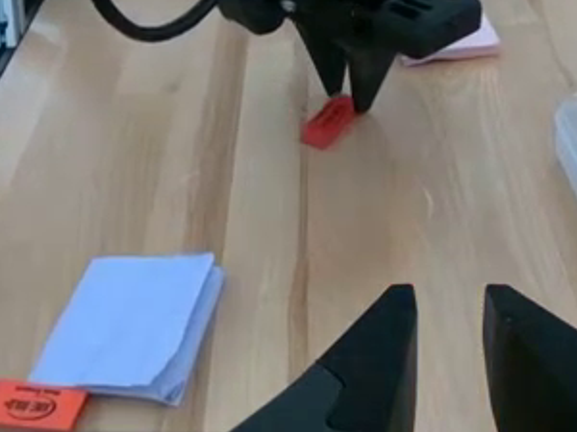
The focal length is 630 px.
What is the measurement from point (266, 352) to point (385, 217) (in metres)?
0.104

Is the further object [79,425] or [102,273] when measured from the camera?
[102,273]

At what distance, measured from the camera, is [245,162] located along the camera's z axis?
402mm

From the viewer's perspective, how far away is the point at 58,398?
0.305m

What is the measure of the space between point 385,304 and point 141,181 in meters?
0.327

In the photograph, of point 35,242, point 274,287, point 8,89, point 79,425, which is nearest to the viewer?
point 79,425

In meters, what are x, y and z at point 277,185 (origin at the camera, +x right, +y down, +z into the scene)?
(-0.005, -0.019, 0.386)

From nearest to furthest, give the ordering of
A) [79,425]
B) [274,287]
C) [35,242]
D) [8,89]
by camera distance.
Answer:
[79,425] → [274,287] → [35,242] → [8,89]

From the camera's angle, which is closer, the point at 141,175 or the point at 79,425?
the point at 79,425

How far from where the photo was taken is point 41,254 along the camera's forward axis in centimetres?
37.2

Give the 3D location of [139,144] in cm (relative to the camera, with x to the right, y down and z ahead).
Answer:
(-9.5, -4.7, 42.5)

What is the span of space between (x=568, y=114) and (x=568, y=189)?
45mm

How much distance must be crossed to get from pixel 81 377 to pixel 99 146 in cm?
17.1

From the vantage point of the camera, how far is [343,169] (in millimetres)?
388

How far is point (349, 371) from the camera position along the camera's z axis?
0.072 metres

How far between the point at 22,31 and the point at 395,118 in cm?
31.7

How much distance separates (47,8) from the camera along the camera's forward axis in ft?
1.827

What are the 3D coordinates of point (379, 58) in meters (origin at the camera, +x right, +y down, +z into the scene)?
(0.053, -0.091, 0.352)

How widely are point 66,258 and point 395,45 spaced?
0.216 m

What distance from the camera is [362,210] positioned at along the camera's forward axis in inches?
14.32

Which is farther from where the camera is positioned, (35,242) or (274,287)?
(35,242)

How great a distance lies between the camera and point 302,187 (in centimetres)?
38.2

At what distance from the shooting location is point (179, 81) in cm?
46.8
